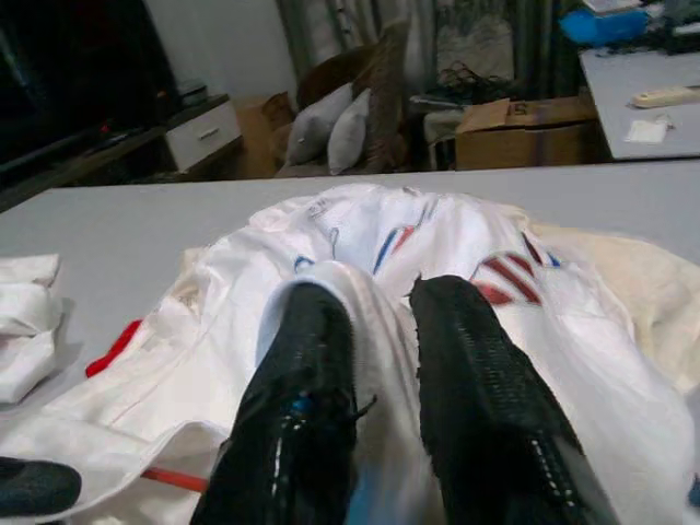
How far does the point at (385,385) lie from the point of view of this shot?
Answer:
8.7 centimetres from the camera.
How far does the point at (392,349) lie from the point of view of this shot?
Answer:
9.1 centimetres from the camera.
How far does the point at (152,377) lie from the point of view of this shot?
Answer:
28.7 centimetres from the camera.
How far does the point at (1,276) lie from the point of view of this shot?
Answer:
65.9 centimetres from the camera.
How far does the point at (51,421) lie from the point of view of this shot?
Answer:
24.4 centimetres from the camera.
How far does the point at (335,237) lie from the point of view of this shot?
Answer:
31.1 centimetres from the camera.
